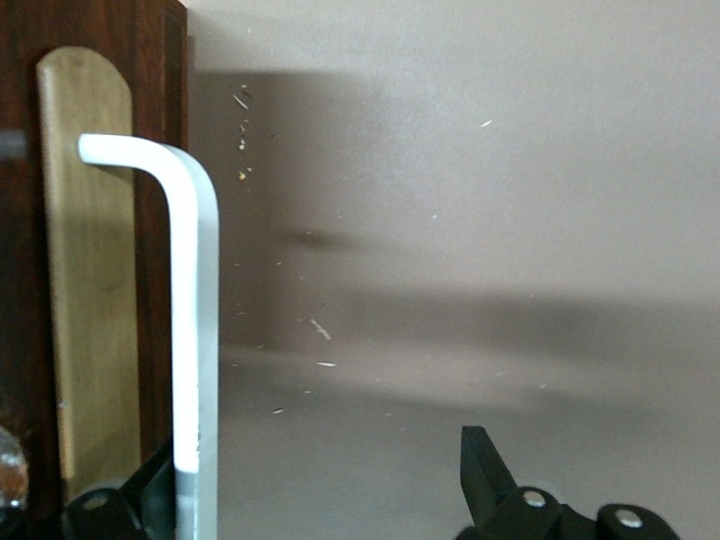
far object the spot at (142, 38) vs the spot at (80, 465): spot at (142, 38)
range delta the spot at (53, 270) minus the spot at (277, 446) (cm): -16.9
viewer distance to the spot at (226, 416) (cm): 29.1
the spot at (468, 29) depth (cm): 22.8
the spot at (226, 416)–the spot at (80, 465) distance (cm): 16.7
